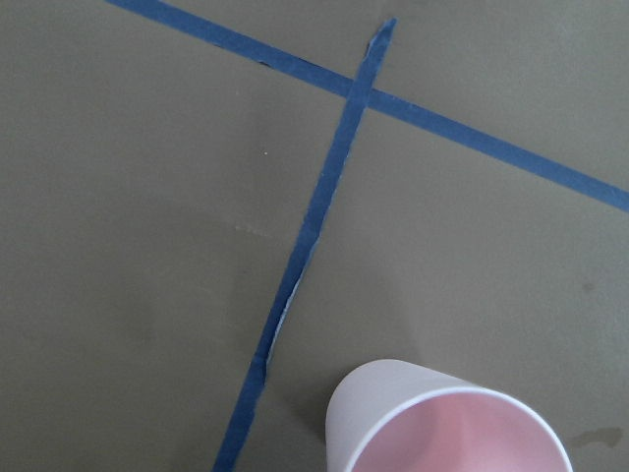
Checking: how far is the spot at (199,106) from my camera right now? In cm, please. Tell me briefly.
21.1 centimetres from the camera.
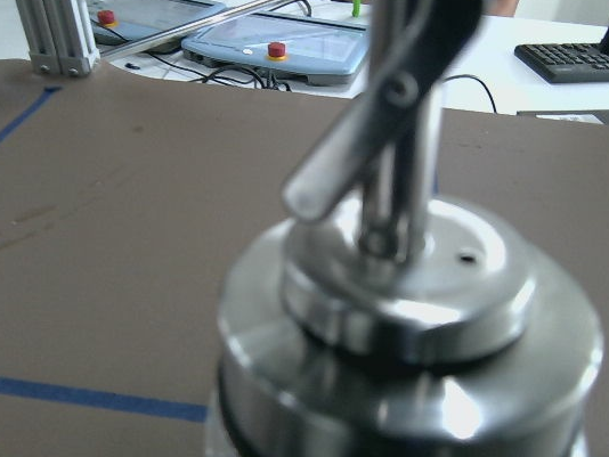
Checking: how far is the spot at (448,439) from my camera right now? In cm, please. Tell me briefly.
11.2 centimetres from the camera.
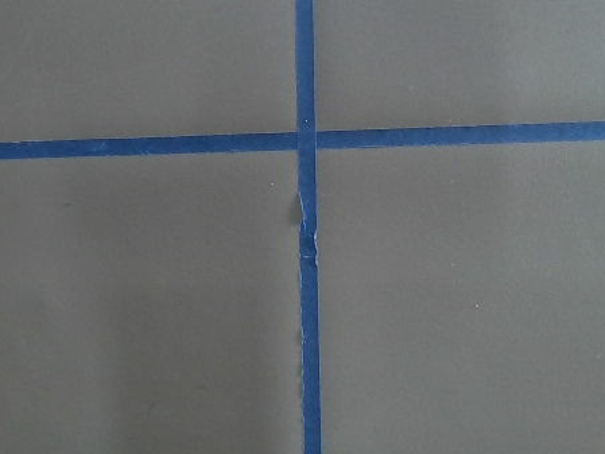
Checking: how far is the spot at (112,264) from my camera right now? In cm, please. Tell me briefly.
35.7 centimetres from the camera.
